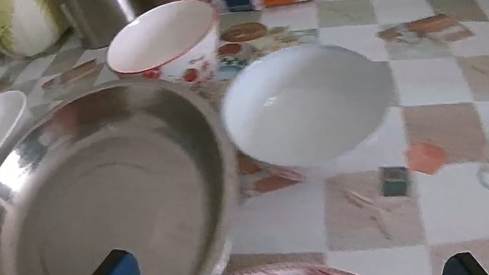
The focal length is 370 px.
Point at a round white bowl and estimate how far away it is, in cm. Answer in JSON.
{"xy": [299, 106], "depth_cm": 27.6}
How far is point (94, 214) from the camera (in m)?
0.243
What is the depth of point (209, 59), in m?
0.320
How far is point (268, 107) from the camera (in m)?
0.277
